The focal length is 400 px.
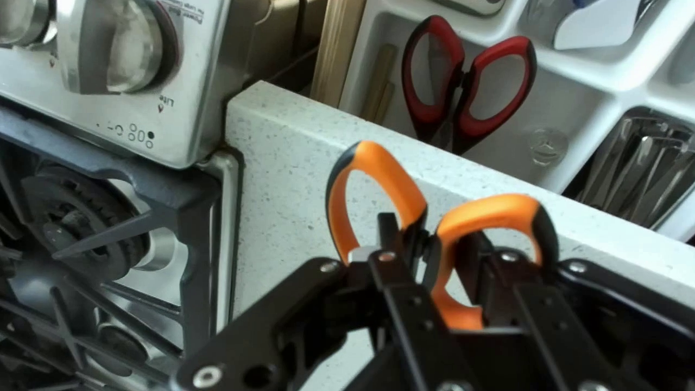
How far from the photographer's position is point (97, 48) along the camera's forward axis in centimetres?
19.4

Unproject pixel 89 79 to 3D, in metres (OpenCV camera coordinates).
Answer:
(-0.130, -0.059, 0.199)

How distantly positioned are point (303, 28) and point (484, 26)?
0.442ft

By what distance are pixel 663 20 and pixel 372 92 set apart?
0.209 m

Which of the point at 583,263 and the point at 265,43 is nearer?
the point at 583,263

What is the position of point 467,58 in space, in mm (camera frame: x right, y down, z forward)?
(88, -104, 300)

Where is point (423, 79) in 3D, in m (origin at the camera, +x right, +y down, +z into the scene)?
(0.058, -0.094, 0.316)

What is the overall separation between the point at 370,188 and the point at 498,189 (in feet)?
0.243

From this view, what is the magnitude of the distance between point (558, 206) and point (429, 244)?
0.369 feet

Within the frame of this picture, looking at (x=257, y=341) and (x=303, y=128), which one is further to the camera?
(x=303, y=128)

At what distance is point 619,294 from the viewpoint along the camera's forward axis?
107 millimetres

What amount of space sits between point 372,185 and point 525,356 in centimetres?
15.7

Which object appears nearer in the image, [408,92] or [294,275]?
[294,275]

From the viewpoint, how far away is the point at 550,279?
0.123 metres

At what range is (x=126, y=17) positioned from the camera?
0.197 m

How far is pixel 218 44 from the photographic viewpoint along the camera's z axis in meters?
0.211

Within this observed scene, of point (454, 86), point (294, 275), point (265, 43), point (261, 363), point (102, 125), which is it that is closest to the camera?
point (261, 363)

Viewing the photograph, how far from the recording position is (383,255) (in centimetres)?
12.7

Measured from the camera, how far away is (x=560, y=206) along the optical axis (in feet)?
0.752

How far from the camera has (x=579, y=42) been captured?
273mm

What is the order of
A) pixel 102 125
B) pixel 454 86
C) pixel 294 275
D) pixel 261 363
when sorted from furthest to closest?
pixel 454 86 > pixel 102 125 > pixel 294 275 > pixel 261 363

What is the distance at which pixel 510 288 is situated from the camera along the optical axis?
107mm

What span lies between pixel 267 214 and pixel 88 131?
4.64 inches
